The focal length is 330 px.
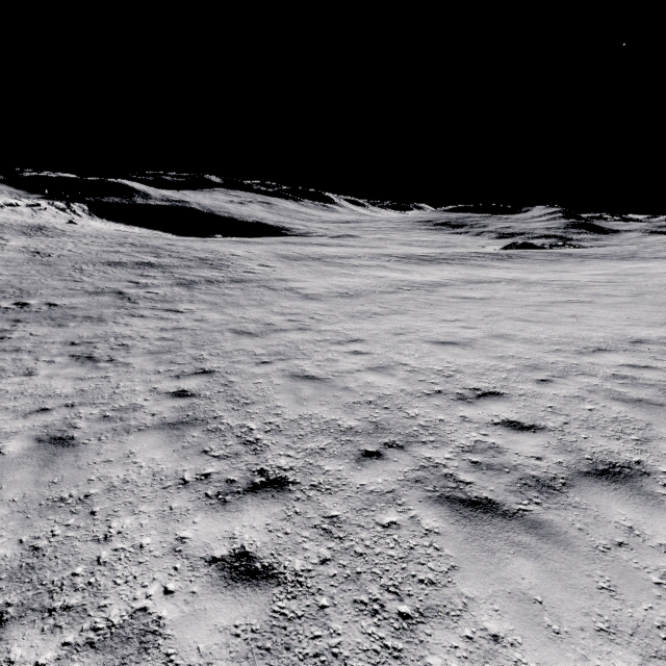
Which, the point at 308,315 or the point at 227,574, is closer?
the point at 227,574

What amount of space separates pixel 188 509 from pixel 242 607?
1.36m

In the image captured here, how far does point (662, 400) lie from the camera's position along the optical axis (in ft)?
18.1

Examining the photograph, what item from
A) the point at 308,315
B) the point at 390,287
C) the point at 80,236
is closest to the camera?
the point at 308,315

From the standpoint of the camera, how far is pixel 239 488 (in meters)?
3.95

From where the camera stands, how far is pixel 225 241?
69.6 meters

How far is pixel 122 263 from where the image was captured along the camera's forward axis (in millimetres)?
22266

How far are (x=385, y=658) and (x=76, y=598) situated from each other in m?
2.56

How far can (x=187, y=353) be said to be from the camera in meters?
8.74

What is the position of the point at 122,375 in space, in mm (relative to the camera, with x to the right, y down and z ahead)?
(-4694, 939, 7418)

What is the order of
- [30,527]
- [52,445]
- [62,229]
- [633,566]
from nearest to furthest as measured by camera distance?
[633,566] < [30,527] < [52,445] < [62,229]

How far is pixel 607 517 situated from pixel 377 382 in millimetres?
3885

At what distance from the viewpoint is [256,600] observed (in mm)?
2701

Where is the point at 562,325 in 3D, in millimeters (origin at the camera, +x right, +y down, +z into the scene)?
(7068, -240, 10258)

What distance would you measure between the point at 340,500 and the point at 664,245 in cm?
6588

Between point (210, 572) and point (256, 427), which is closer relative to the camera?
point (210, 572)

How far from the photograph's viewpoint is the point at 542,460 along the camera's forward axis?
418 centimetres

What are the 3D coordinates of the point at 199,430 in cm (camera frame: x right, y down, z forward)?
(-209, 152, 520)

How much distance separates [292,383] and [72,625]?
14.7 feet

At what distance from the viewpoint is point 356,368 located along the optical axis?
7.35 metres

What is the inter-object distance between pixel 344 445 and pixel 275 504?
131cm

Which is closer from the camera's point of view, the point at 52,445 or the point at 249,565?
the point at 249,565

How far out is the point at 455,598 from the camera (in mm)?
2645
